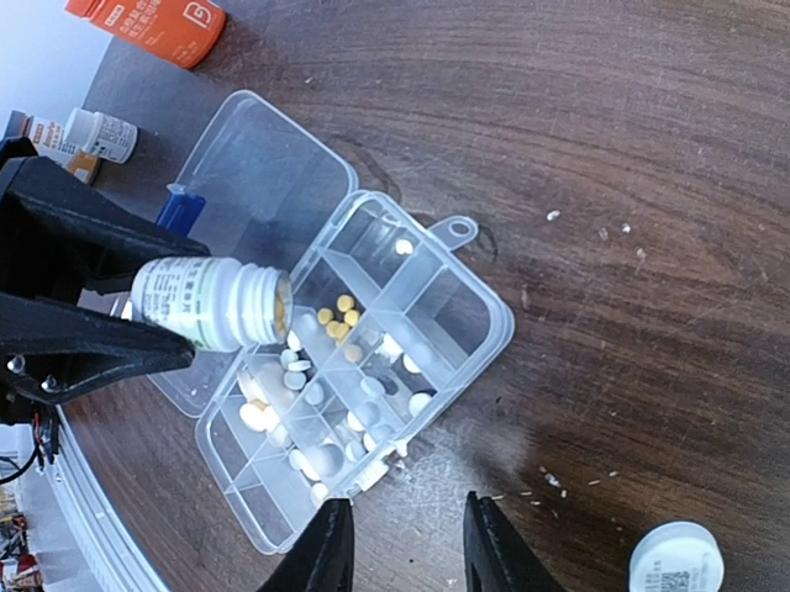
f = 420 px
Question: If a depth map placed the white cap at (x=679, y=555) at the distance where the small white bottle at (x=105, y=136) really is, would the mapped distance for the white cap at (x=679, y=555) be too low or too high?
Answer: Too high.

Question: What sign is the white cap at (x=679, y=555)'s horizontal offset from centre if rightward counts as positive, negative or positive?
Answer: Positive.

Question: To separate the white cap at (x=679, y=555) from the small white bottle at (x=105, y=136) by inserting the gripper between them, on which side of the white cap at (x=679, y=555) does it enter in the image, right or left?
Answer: Left.

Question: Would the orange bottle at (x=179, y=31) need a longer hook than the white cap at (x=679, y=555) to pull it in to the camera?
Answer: Yes.

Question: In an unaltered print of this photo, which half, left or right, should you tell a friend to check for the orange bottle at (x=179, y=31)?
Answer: Left.

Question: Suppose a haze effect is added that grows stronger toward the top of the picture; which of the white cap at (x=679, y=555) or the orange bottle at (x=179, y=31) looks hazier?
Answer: The orange bottle.

